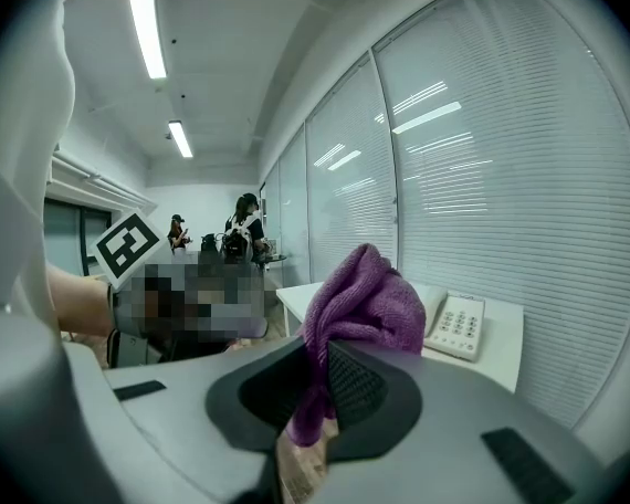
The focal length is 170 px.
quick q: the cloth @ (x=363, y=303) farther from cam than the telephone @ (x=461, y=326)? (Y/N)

N.

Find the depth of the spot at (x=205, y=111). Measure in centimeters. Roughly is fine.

Approximately 222 centimeters.

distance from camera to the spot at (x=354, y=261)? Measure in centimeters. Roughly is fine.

Approximately 11 centimeters.

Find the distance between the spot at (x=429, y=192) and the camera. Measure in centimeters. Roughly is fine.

Approximately 68 centimeters.

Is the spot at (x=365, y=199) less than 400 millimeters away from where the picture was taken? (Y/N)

N.

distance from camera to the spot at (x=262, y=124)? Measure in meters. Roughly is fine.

Approximately 2.96 meters.

